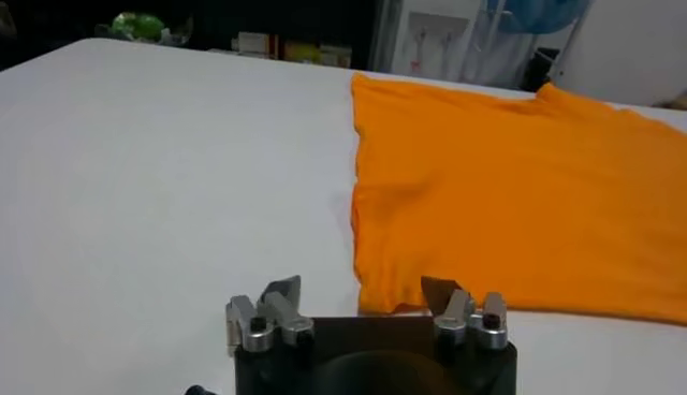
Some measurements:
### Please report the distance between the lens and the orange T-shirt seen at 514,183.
Roughly 0.367 m.

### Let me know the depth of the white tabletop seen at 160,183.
Roughly 0.304 m.

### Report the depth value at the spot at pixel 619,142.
Roughly 0.487 m.

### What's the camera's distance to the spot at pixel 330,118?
Roughly 0.448 m.

